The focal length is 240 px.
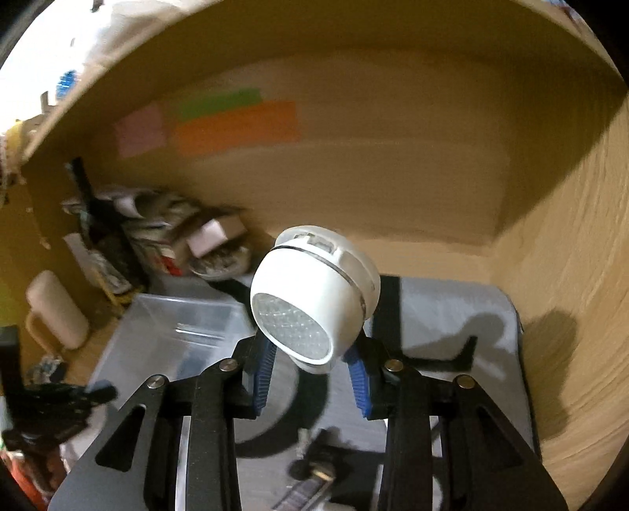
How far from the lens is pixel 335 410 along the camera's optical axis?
0.216 m

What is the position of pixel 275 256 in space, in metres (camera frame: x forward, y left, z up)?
(0.085, 0.012, 0.002)

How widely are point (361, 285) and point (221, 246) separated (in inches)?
13.43

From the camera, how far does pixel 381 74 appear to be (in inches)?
9.01

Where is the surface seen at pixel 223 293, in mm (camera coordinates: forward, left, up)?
(353, 129, -49)

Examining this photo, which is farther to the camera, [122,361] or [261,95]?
[261,95]

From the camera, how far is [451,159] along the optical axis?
0.274 metres

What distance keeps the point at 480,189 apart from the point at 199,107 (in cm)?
44.9

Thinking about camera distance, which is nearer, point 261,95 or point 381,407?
point 381,407

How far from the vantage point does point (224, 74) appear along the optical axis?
258 mm

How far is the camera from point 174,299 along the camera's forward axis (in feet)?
0.852

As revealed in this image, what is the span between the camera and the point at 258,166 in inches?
13.61

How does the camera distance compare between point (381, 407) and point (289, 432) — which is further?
point (289, 432)

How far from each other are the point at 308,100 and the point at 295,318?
0.987 feet

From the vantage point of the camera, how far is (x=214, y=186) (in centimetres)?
38.0

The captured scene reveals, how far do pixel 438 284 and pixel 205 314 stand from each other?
31.7cm

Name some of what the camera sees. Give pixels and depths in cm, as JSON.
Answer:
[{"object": "white round lint shaver", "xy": [315, 295], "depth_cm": 7.6}, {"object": "bin", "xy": [173, 334], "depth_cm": 30.1}]

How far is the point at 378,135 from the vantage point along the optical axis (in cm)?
28.4
